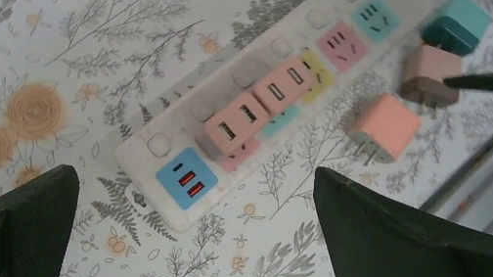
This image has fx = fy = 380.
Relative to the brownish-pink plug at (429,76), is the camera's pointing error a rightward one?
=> No
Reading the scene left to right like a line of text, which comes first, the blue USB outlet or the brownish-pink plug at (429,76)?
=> The blue USB outlet
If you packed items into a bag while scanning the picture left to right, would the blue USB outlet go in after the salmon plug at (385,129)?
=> No
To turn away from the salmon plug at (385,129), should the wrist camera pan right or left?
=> Left
